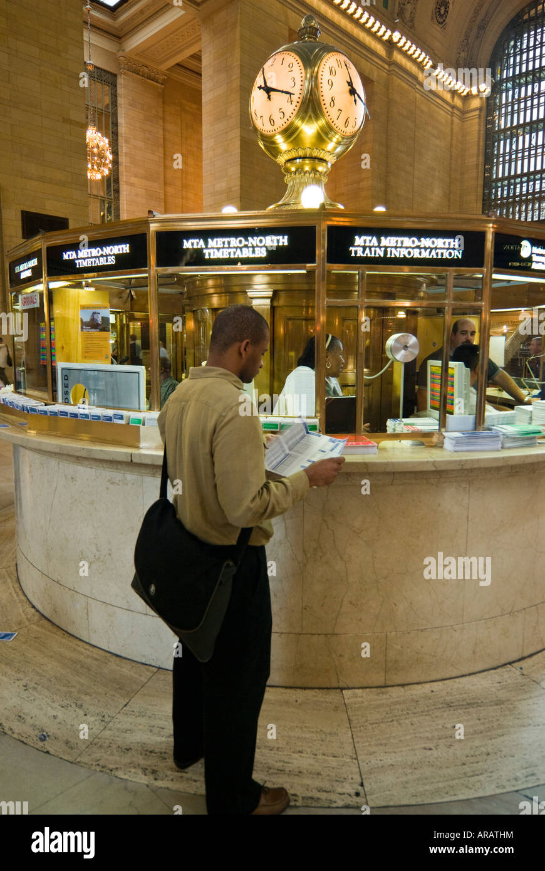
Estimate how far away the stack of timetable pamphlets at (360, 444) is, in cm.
349.4
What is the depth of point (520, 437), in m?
3.80
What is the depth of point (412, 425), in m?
4.14
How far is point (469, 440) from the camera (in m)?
3.63
